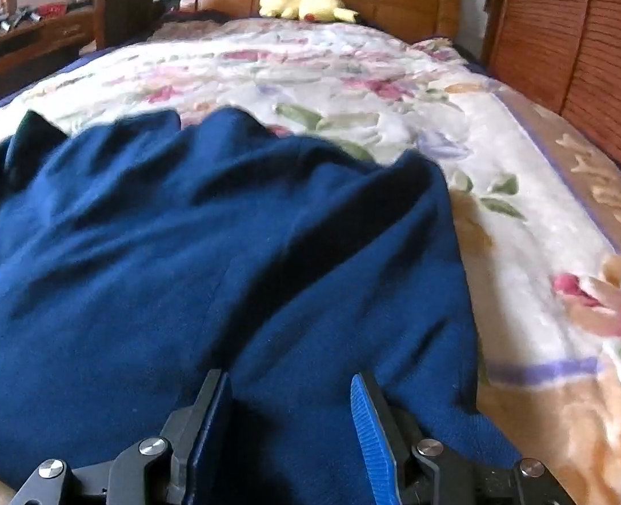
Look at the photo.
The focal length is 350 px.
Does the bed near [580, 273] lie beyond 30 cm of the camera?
no
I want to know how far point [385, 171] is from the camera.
24.4 cm
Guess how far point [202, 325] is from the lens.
14.2 cm
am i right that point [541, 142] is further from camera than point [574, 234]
yes
